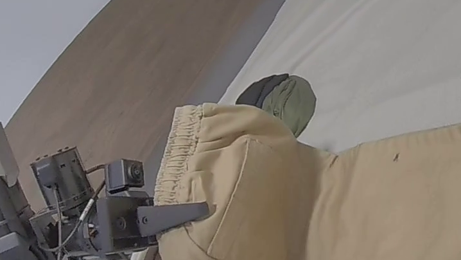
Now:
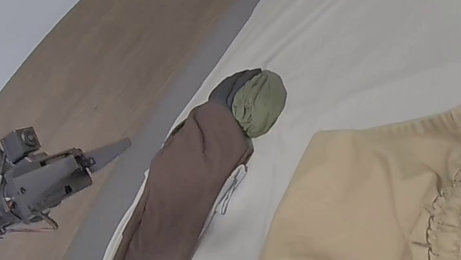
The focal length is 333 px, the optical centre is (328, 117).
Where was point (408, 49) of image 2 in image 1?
[440, 54]
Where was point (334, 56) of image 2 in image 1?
[364, 62]
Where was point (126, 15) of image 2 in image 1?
[150, 22]
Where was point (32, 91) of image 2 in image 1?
[58, 97]
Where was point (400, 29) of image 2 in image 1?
[432, 34]
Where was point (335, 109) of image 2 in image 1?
[368, 114]
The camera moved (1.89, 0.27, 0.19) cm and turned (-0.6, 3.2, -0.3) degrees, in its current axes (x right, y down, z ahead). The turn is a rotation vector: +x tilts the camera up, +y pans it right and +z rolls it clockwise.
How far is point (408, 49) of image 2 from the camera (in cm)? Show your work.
Match in image 1: (440, 54)
Lens distortion: too large to triangulate
Estimated depth ≈ 40.1 cm
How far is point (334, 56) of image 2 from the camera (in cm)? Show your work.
Match in image 1: (364, 62)
Lens distortion: small
Corrected for the turn = (364, 62) rotated by (0.6, -3.2, 0.3) degrees = (346, 59)
Disparity in x = 346 - 334 = 12 px
Pixels from centre = 346 - 328 = 18 px
Depth = (focal length * move right - pixels from centre * move ahead) / disparity = (333 * 1.89 - 18 * 0.19) / 12 = (629.37 - 3.42) / 12 = 625.95 / 12 = 52.2 cm
